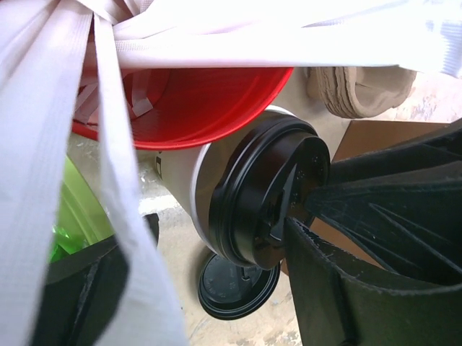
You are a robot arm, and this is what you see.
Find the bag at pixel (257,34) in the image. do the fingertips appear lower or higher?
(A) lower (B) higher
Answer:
A
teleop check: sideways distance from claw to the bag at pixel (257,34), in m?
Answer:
right 0.016 m
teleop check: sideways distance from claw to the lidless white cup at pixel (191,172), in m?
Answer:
left 0.015 m
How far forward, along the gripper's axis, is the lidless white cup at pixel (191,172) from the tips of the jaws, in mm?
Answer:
19 mm
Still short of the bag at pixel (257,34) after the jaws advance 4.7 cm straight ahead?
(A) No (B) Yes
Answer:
A
